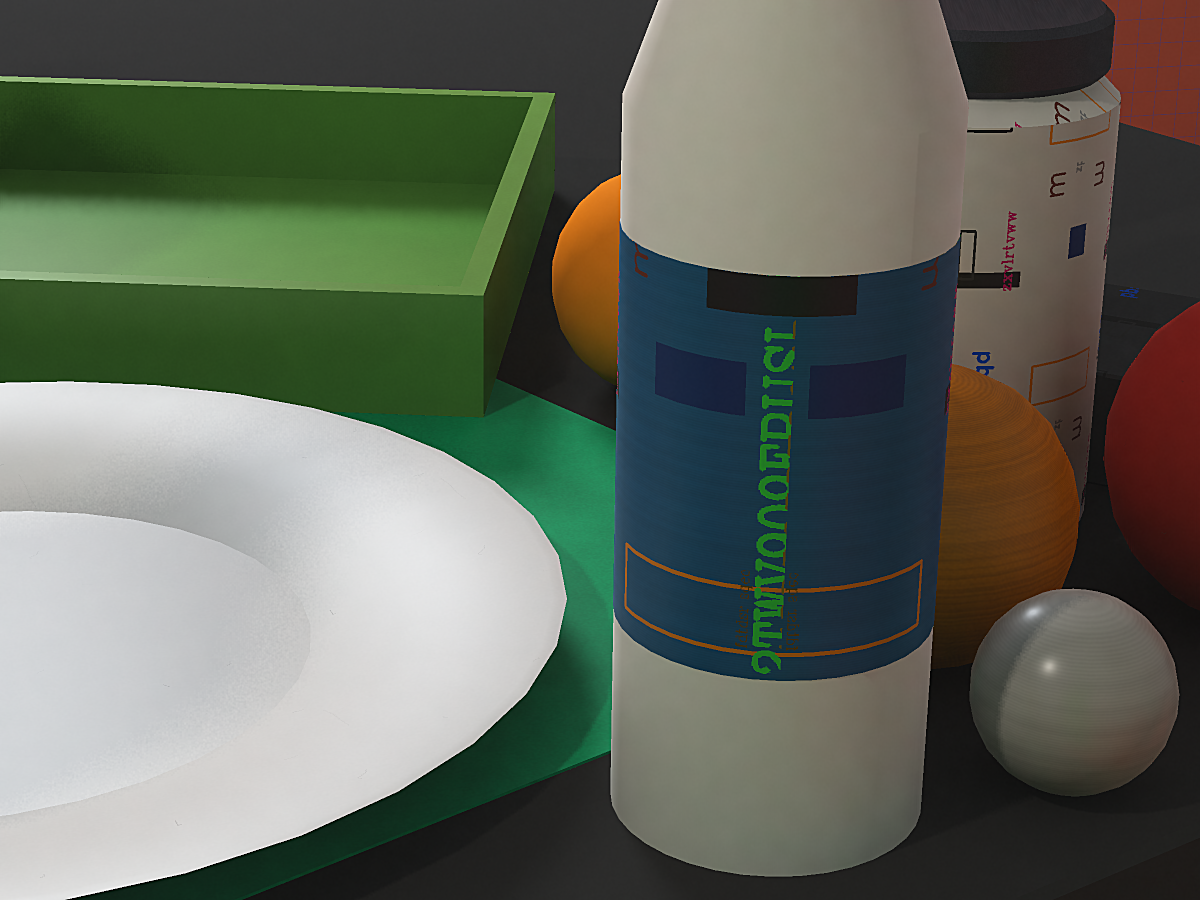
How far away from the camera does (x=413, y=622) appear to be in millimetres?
540

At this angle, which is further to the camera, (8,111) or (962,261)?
(8,111)

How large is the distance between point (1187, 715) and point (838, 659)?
0.111 m

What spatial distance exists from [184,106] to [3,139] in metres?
0.065

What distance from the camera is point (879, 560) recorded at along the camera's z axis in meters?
0.450

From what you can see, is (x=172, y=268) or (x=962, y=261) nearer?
(x=962, y=261)

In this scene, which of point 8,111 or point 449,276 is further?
point 8,111

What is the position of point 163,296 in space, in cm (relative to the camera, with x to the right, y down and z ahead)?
(-11.5, -4.0, 67.5)

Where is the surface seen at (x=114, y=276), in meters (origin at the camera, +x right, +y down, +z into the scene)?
(-0.129, -0.046, 0.680)

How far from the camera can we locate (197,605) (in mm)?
562

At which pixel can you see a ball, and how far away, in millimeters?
[1074, 692], 476 millimeters

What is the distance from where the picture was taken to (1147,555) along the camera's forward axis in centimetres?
55.7

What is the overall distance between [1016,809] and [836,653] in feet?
0.211

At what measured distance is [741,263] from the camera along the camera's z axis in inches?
16.81

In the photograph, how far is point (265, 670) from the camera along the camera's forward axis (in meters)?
0.533

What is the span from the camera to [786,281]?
1.399ft

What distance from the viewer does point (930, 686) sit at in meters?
0.541

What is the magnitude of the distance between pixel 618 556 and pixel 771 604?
0.036 meters
